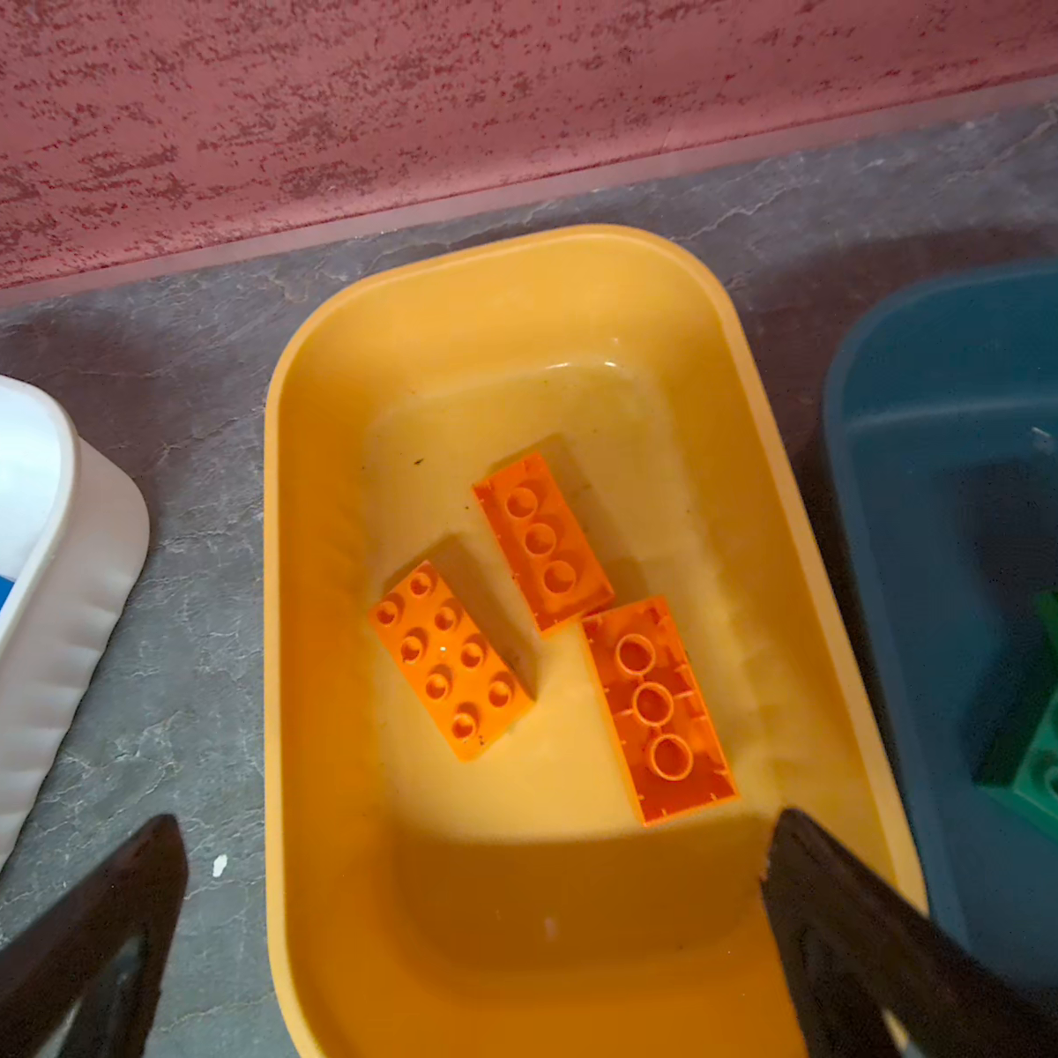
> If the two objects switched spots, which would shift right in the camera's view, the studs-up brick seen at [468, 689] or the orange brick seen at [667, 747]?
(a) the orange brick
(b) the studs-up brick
b
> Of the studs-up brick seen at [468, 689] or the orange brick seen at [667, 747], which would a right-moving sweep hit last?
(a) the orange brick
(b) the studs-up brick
a
